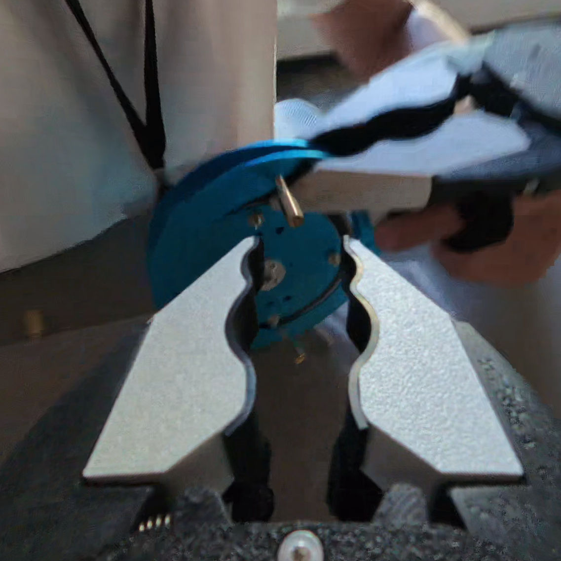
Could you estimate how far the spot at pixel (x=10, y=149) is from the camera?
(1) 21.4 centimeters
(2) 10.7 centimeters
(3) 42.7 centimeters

(1)

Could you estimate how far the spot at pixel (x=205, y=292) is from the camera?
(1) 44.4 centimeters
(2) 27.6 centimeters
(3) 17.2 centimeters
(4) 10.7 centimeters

(4)

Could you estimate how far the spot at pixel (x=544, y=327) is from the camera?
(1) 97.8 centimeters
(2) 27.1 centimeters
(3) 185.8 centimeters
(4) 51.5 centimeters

(2)

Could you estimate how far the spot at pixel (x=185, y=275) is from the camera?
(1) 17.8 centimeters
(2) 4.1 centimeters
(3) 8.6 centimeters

(1)

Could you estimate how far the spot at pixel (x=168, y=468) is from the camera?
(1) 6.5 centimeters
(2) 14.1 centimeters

(1)

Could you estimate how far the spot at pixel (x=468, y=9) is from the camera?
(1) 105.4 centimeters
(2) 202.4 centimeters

(2)

